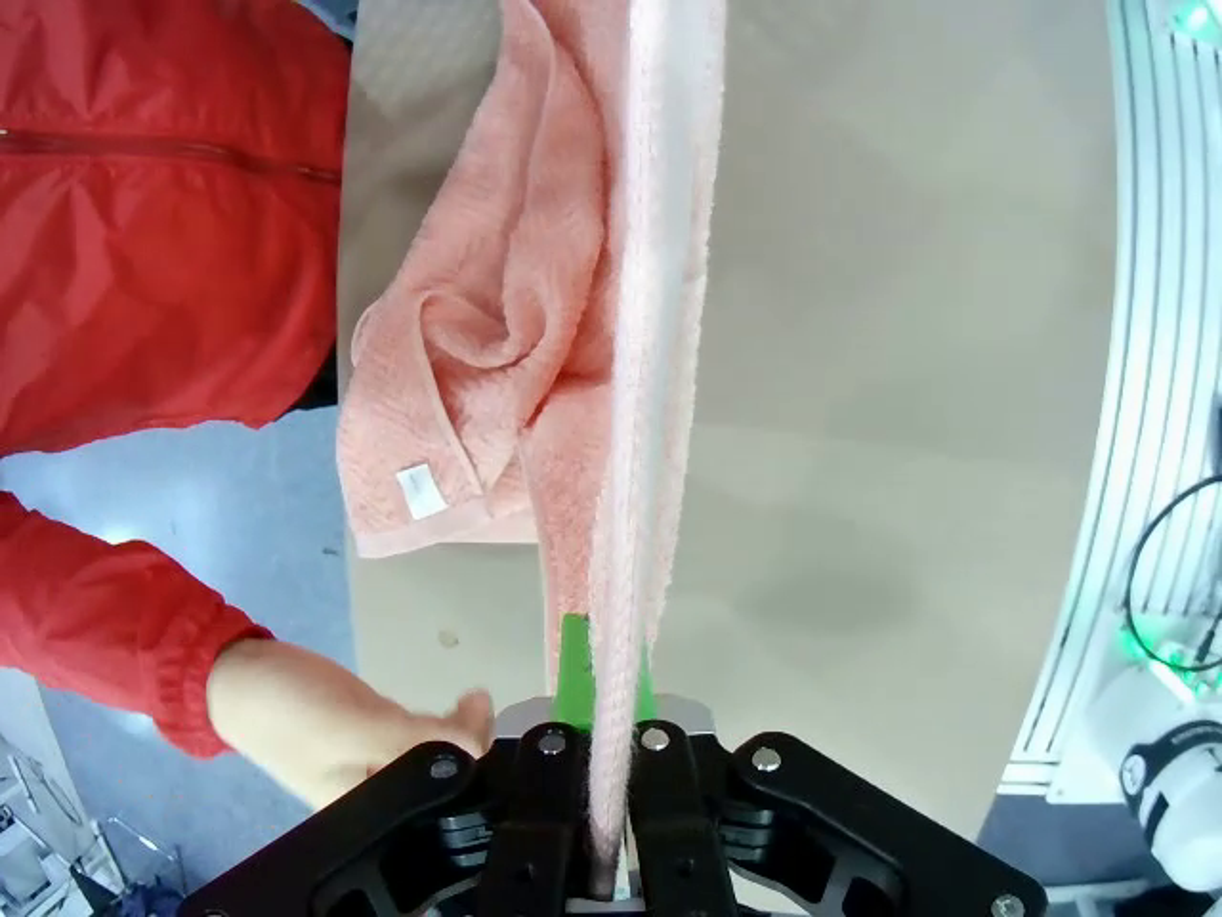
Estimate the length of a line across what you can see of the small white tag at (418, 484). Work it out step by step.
True size ≈ 4.4 cm
Endpoints: (411, 466), (431, 516)
Size in the image = √((431 − 411)² + (516 − 466)²) = 54 px
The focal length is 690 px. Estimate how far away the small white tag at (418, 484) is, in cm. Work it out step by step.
Distance = focal length × true size ÷ size in the image = 690 × 4.4 ÷ 54 = 56.2 cm
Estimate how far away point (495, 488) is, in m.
0.54
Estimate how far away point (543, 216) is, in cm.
42.3
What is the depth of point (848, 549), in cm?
48.3
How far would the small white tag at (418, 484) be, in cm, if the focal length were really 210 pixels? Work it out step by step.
Distance = focal length × true size ÷ size in the image = 210 × 4.4 ÷ 54 = 17.1 cm
